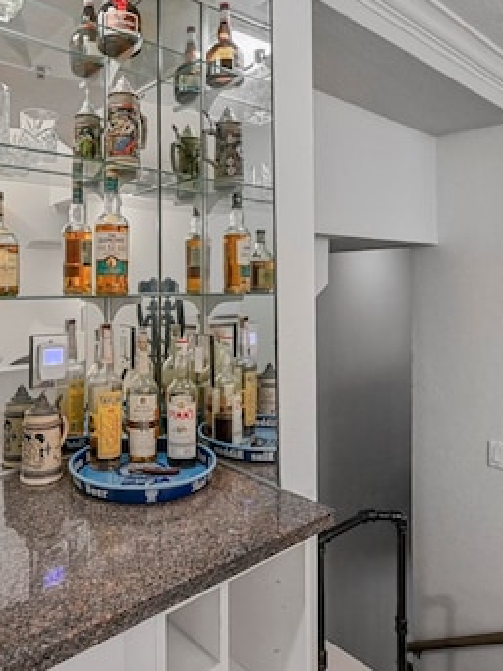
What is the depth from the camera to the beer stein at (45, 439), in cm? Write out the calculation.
Edge pixels: (46, 392), (40, 485)
Actual span across the line of sight ≈ 20.4 cm
Span in the image = √((46 - 40)² + (485 - 392)²) = 93 px
Focal length ≈ 520 px
Depth = focal length × actual span / span in the image = 520 × 20.4 / 93 = 114.1 cm
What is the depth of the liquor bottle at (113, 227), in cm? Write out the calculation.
Edge pixels: (110, 173), (110, 296)
Actual span across the line of sight ≈ 28.6 cm
Span in the image = 296 - 173 = 123 px
Depth = focal length × actual span / span in the image = 520 × 28.6 / 123 = 120.9 cm
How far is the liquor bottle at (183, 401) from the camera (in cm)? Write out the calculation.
Edge pixels: (179, 338), (184, 463)
Actual span across the line of sight ≈ 27.5 cm
Span in the image = √((184 - 179)² + (463 - 338)²) = 125 px
Depth = focal length × actual span / span in the image = 520 × 27.5 / 125 = 114.4 cm
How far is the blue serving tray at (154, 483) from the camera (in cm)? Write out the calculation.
Edge pixels: (67, 470), (216, 468)
Actual span across the line of sight ≈ 29.7 cm
Span in the image = √((216 - 67)² + (470 - 468)²) = 149 px
Depth = focal length × actual span / span in the image = 520 × 29.7 / 149 = 103.7 cm
